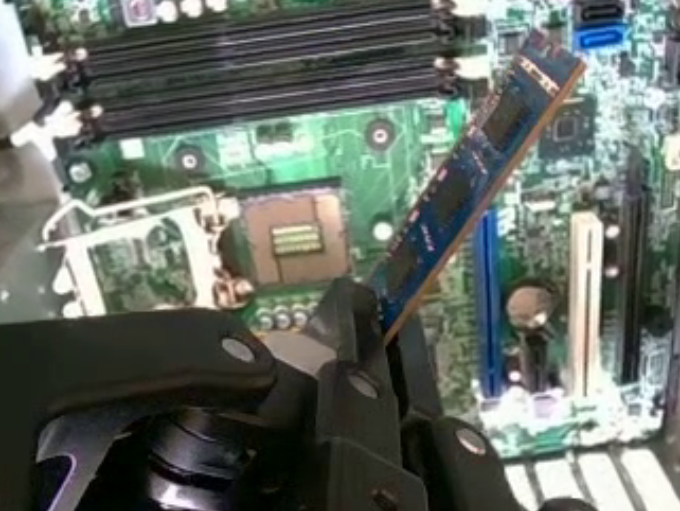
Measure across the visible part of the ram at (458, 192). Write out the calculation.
Physical span ≈ 5.2 cm
Endpoints: (381, 303), (558, 51)
Span in pixels = √((558 − 381)² + (303 − 51)²) = 308 px
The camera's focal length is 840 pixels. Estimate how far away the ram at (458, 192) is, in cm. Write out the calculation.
Distance from the camera = focal length × physical span / span in pixels = 840 × 5.2 / 308 = 14.2 cm
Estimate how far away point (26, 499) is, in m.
0.073
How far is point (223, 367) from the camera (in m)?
0.111
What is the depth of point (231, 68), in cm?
30.5
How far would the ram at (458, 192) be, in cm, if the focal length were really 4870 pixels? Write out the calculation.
Distance from the camera = focal length × physical span / span in pixels = 4870 × 5.2 / 308 = 82.2 cm
